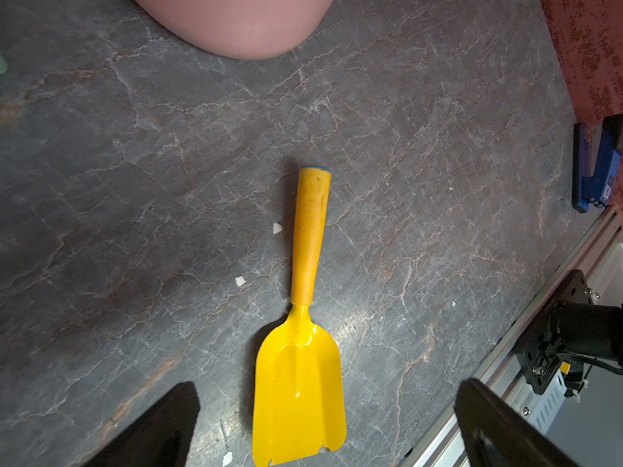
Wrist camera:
how far to the glossy yellow scoop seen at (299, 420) from the fingertips
Report lengths in centimetres. A rough figure will do.
=> Something like 13 cm.
